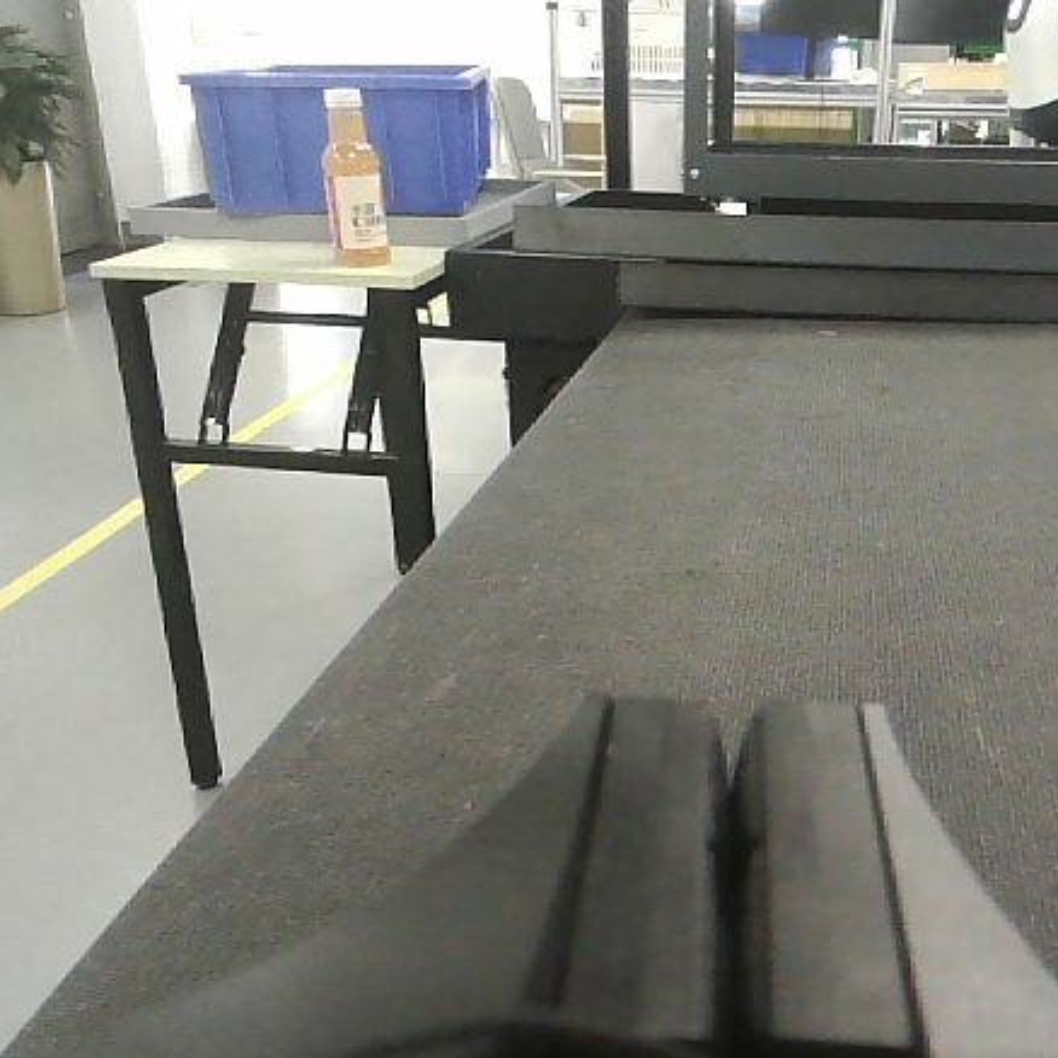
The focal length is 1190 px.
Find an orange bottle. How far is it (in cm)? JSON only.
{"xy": [353, 177], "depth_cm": 127.7}
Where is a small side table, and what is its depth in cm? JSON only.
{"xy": [262, 269], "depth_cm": 134.9}
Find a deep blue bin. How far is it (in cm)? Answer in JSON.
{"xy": [262, 141], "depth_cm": 140.3}
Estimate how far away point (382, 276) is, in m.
1.282
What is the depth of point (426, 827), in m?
0.338
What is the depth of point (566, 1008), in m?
0.071
